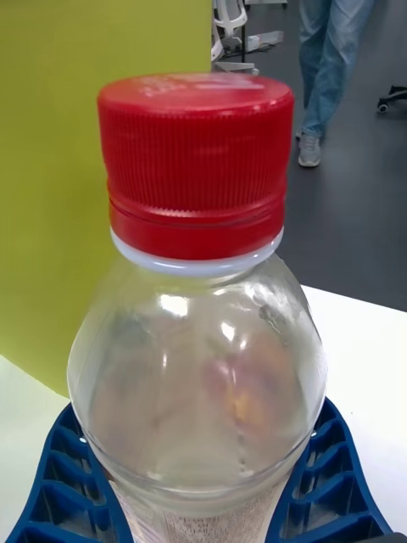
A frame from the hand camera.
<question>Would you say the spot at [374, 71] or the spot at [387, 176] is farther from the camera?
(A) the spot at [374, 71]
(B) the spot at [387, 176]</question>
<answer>A</answer>
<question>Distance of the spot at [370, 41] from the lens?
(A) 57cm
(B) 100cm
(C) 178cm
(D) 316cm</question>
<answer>D</answer>
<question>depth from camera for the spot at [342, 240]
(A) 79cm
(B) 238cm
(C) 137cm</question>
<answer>C</answer>
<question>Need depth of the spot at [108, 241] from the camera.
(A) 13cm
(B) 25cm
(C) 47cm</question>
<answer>A</answer>
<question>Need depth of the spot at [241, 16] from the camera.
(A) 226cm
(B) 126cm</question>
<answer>A</answer>
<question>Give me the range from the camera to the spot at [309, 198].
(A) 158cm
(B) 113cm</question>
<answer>A</answer>
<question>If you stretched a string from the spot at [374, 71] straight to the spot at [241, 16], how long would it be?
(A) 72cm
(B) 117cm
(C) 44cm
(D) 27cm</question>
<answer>B</answer>
